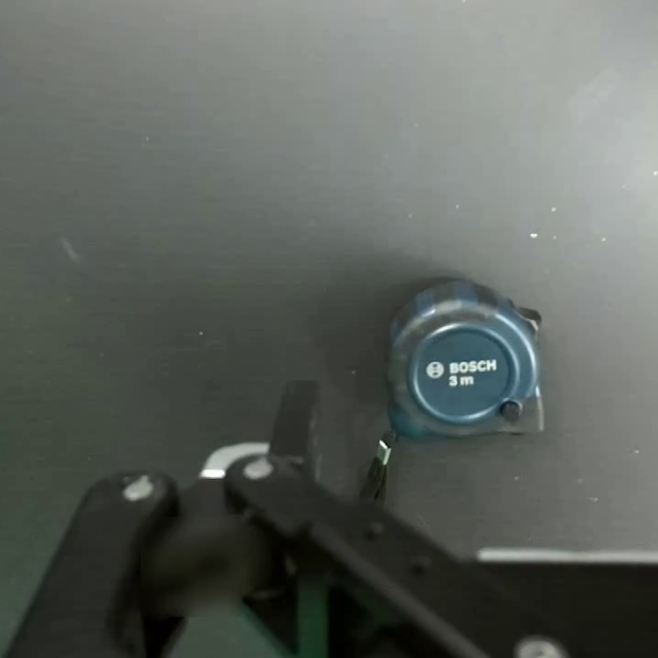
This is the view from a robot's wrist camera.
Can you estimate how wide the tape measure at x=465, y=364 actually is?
56 millimetres.

